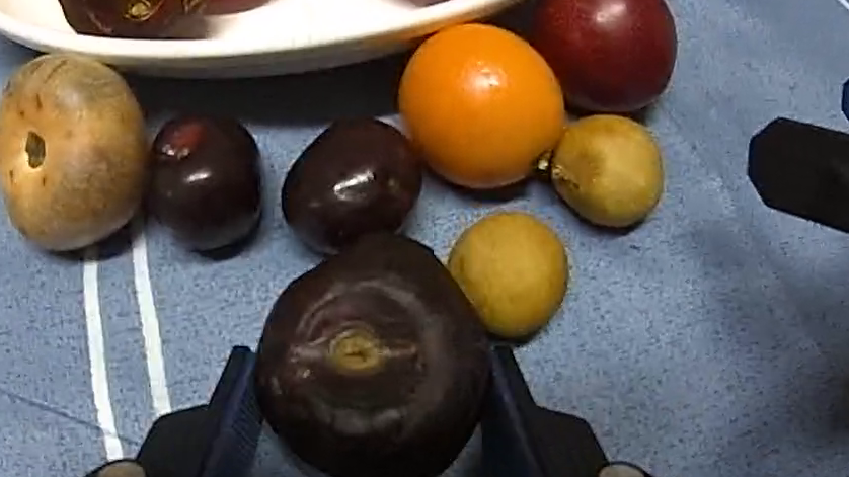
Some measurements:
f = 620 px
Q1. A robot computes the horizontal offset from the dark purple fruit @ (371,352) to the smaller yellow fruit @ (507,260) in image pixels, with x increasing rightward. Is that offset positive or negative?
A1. positive

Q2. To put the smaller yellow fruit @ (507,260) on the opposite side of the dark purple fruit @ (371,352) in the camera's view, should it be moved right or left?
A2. left

